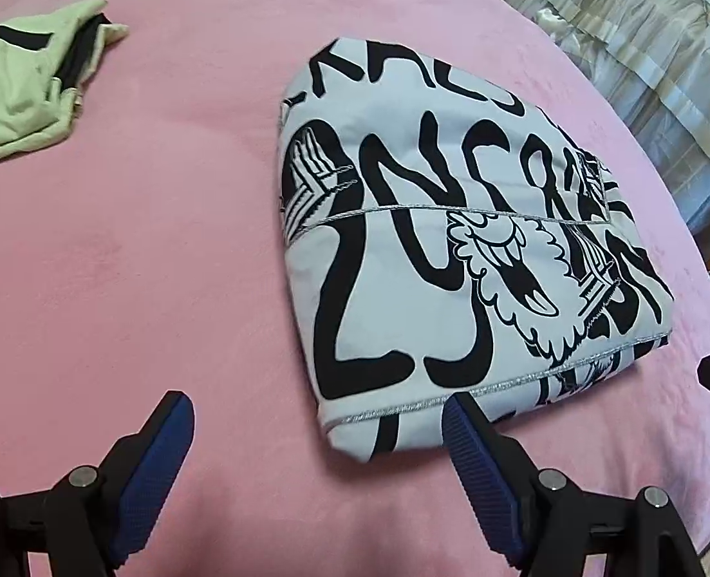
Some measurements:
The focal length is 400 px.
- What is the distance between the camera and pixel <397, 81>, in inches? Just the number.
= 10.9
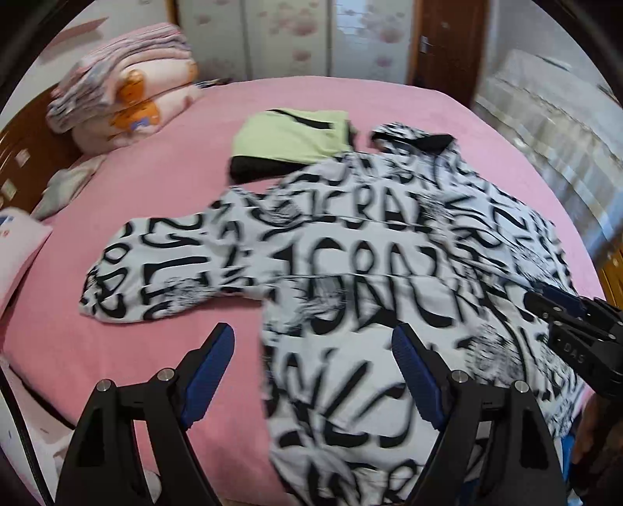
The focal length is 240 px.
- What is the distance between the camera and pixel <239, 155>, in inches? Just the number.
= 17.7
